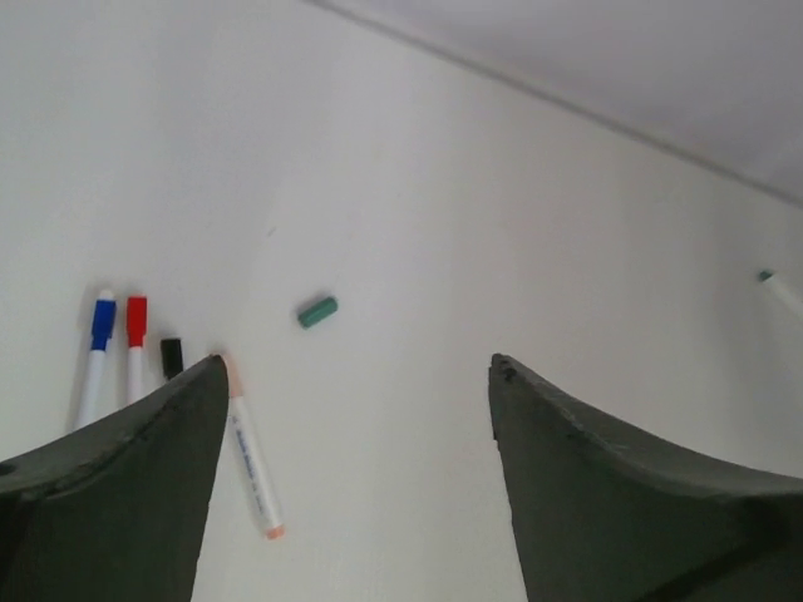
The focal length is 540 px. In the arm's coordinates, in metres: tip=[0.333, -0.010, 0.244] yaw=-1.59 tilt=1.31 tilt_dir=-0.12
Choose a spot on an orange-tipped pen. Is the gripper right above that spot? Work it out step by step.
Orange-tipped pen: pixel (252, 464)
Where the gripper would land: (239, 464)
Error right in the picture ≈ 0.008 m
Error up in the picture ≈ 0.000 m
Picture right, in the arm's axes = (cos(yaw), sin(yaw)) = (cos(-1.59), sin(-1.59)) = (-0.019, -1.000)
Picture up, in the arm's axes = (-sin(yaw), cos(yaw)) = (1.000, -0.019)
Move = error right * picture right + error up * picture up = 0.008 * (-0.019, -1.000) + 0.000 * (1.000, -0.019) = (0.000, -0.008) m
New position = tip + move = (0.333, -0.010) + (0.000, -0.008) = (0.333, -0.018) m
Length of the move = sqrt(0.000^2 + (-0.008)^2) = 0.008 m
Lined up (within 0.02 m)? 0.008 < 0.02, so yes
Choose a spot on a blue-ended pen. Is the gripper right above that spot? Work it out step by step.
Blue-ended pen: pixel (95, 364)
Where the gripper would land: (239, 464)
Error right in the picture ≈ -0.095 m
Error up in the picture ≈ 0.055 m
Picture right, in the arm's axes = (cos(yaw), sin(yaw)) = (cos(-1.59), sin(-1.59)) = (-0.019, -1.000)
Picture up, in the arm's axes = (-sin(yaw), cos(yaw)) = (1.000, -0.019)
Move = error right * picture right + error up * picture up = -0.095 * (-0.019, -1.000) + 0.055 * (1.000, -0.019) = (0.057, 0.094) m
New position = tip + move = (0.333, -0.010) + (0.057, 0.094) = (0.390, 0.084) m
Length of the move = sqrt(0.057^2 + 0.094^2) = 0.110 m
Lined up (within 0.02 m)? 0.110 >= 0.02, so no
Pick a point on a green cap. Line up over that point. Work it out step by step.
Green cap: pixel (318, 311)
Where the gripper would land: (239, 464)
Error right in the picture ≈ 0.046 m
Error up in the picture ≈ 0.110 m
Picture right, in the arm's axes = (cos(yaw), sin(yaw)) = (cos(-1.59), sin(-1.59)) = (-0.019, -1.000)
Picture up, in the arm's axes = (-sin(yaw), cos(yaw)) = (1.000, -0.019)
Move = error right * picture right + error up * picture up = 0.046 * (-0.019, -1.000) + 0.110 * (1.000, -0.019) = (0.109, -0.048) m
New position = tip + move = (0.333, -0.010) + (0.109, -0.048) = (0.442, -0.058) m
Length of the move = sqrt(0.109^2 + (-0.048)^2) = 0.119 m
Lined up already (within 0.02 m)? 0.119 >= 0.02, so no
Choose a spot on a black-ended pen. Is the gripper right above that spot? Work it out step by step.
Black-ended pen: pixel (171, 358)
Where the gripper would land: (239, 464)
Error right in the picture ≈ -0.051 m
Error up in the picture ≈ 0.063 m
Picture right, in the arm's axes = (cos(yaw), sin(yaw)) = (cos(-1.59), sin(-1.59)) = (-0.019, -1.000)
Picture up, in the arm's axes = (-sin(yaw), cos(yaw)) = (1.000, -0.019)
Move = error right * picture right + error up * picture up = -0.051 * (-0.019, -1.000) + 0.063 * (1.000, -0.019) = (0.064, 0.050) m
New position = tip + move = (0.333, -0.010) + (0.064, 0.050) = (0.397, 0.040) m
Length of the move = sqrt(0.064^2 + 0.050^2) = 0.081 m
Lined up (within 0.02 m)? 0.081 >= 0.02, so no
